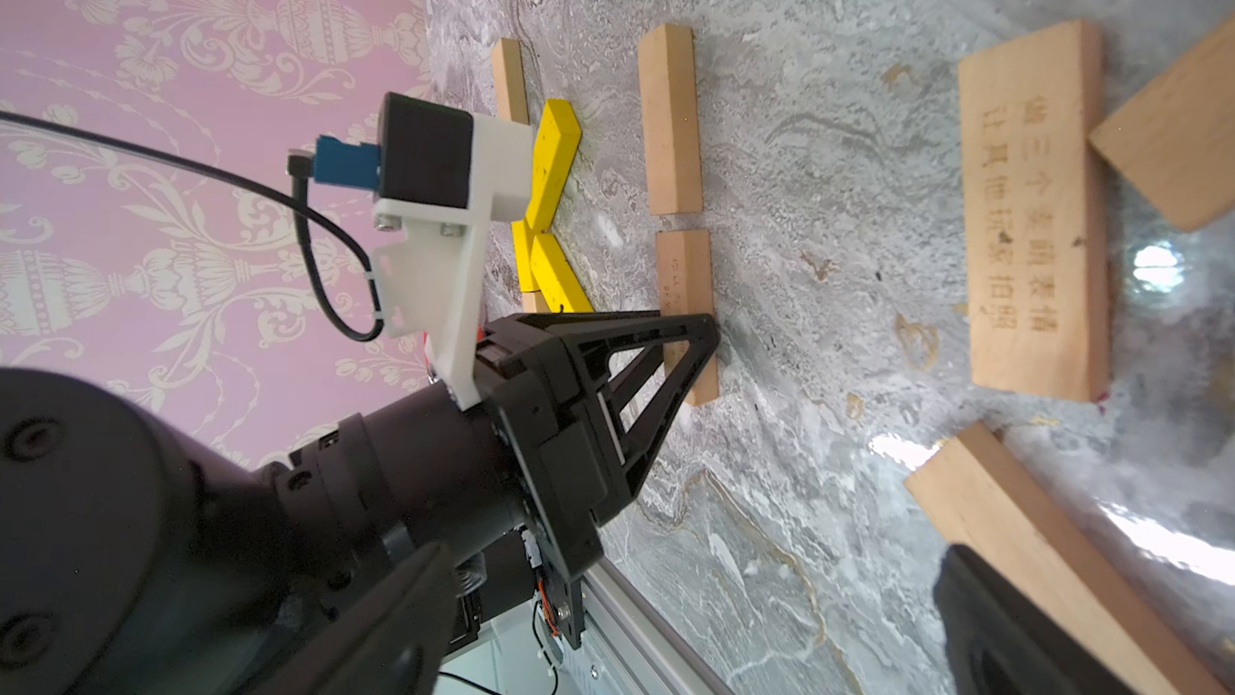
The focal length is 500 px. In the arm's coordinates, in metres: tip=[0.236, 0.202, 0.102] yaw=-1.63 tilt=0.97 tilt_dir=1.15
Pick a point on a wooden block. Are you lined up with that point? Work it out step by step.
Wooden block: at (1233, 109)
Where the gripper would land if it went straight down: (918, 456)
Offset right in the image ≈ 0.051 m
Offset up in the image ≈ 0.081 m
Image right, in the arm's axes = (cos(yaw), sin(yaw)) = (cos(-1.63), sin(-1.63)) = (-0.059, -0.998)
Image up, in the arm's axes = (-sin(yaw), cos(yaw)) = (0.998, -0.059)
Move = offset right * image right + offset up * image up = 0.051 * (-0.059, -0.998) + 0.081 * (0.998, -0.059) = (0.078, -0.056) m
Target = tip + move = (0.236, 0.202) + (0.078, -0.056) = (0.314, 0.146) m
Distance to move = sqrt(0.078^2 + (-0.056)^2) = 0.096 m
Lined up (within 0.02 m)? 0.096 >= 0.02, so no
